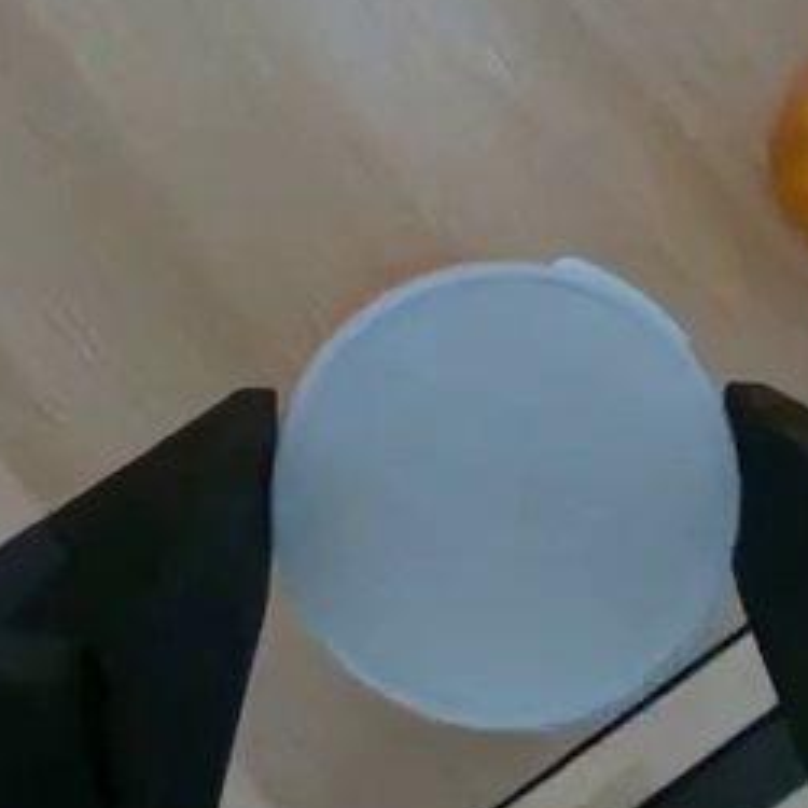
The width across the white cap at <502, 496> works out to 42 mm.
